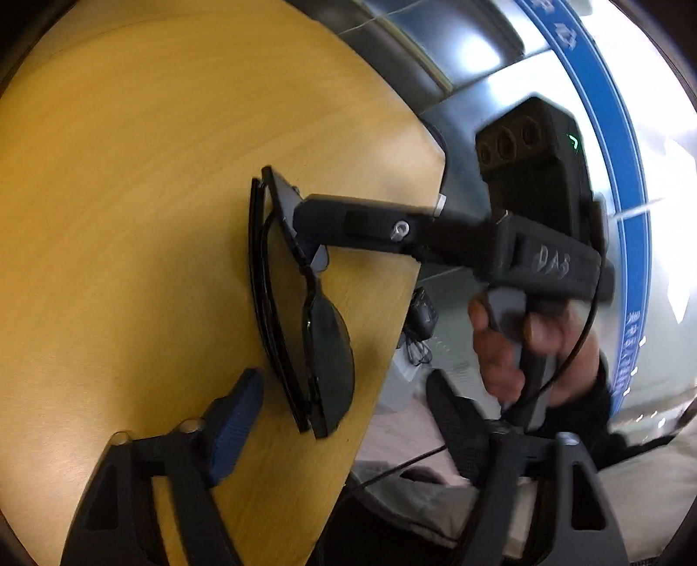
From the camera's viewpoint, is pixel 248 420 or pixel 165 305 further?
pixel 165 305

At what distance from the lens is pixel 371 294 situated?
0.758 ft

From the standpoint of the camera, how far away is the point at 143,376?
0.10m

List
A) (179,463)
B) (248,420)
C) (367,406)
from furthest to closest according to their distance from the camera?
(367,406), (248,420), (179,463)

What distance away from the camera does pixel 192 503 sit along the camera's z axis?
4.2 centimetres

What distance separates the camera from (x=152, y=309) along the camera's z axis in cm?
11.5

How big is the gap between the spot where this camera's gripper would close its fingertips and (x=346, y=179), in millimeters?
196

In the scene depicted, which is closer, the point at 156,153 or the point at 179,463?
the point at 179,463

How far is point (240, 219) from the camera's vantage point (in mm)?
166

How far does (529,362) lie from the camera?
4.42 inches

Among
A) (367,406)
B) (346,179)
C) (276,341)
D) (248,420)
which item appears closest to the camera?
(248,420)

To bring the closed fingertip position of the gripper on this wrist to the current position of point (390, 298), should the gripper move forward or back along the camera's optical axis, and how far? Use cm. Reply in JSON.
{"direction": "forward", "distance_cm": 11.8}

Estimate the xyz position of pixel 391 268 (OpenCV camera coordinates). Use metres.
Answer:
(0.047, -0.028, 0.260)

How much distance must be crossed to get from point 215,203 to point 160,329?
91mm

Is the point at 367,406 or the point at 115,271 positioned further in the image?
the point at 367,406

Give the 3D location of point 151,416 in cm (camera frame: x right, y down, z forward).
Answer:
(-9.7, 6.0, 9.9)

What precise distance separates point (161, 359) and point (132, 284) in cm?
4.3

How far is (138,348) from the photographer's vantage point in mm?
104

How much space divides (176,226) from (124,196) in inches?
1.68

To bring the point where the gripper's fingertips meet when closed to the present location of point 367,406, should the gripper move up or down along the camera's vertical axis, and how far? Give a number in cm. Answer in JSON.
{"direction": "down", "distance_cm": 5.0}

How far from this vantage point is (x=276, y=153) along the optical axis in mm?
201

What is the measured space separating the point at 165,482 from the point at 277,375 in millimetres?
94

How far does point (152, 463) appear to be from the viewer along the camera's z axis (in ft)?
0.18

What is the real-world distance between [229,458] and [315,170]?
230 mm

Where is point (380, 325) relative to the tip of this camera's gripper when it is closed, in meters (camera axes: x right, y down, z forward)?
(0.032, -0.010, 0.098)

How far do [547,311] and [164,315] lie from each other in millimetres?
195

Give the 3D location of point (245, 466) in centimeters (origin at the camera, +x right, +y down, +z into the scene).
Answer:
(-5.6, 9.6, 12.2)
